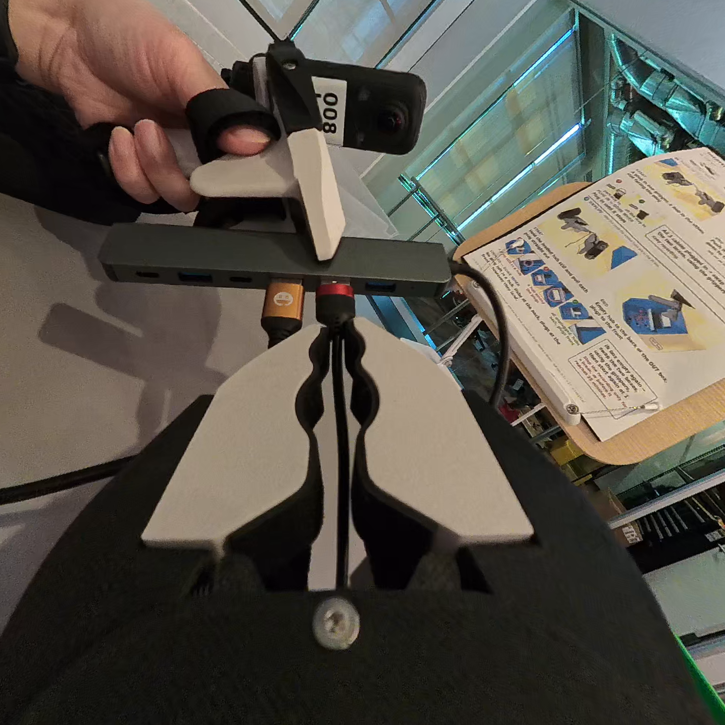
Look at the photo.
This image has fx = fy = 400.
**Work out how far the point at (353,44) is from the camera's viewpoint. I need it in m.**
2.865 m.

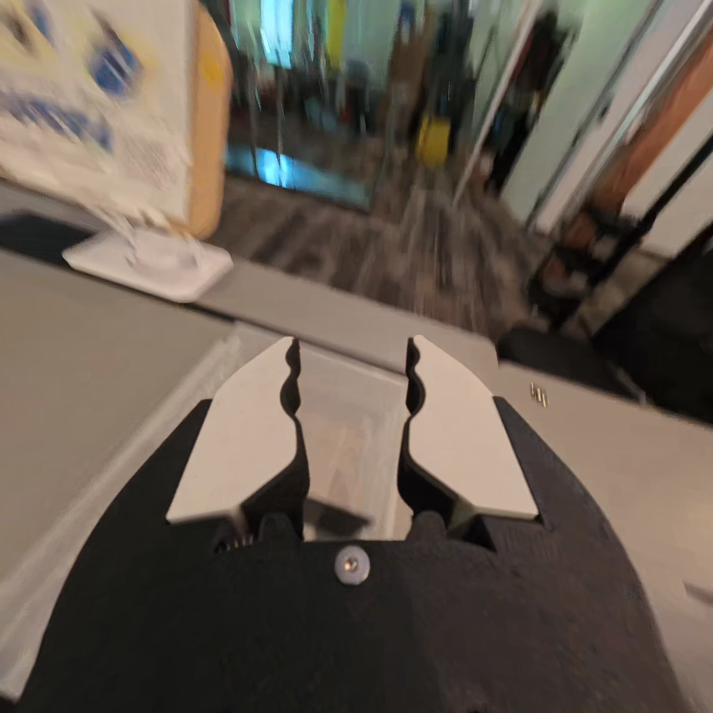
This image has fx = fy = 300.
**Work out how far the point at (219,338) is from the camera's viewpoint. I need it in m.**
0.463 m.

